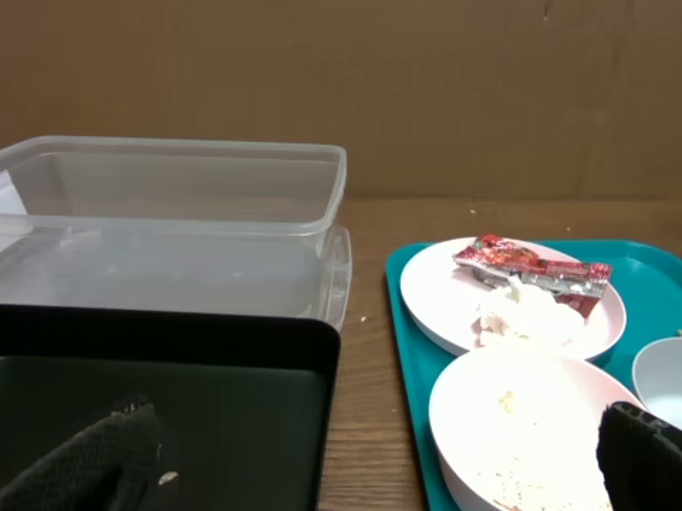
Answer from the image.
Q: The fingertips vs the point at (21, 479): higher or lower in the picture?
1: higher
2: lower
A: 1
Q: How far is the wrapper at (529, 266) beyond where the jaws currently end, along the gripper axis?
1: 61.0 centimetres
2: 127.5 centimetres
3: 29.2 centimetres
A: 3
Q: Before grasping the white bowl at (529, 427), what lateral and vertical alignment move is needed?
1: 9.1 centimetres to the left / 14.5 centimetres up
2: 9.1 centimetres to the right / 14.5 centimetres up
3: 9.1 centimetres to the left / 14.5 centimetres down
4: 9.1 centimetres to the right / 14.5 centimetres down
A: 4
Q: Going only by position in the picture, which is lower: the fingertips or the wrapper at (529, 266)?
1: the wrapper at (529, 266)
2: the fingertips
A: 2
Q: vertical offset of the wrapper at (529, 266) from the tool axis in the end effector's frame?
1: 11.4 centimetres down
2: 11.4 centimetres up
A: 1
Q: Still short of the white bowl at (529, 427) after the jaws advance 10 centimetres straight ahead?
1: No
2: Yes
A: 2
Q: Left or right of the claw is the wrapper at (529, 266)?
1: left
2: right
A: 2
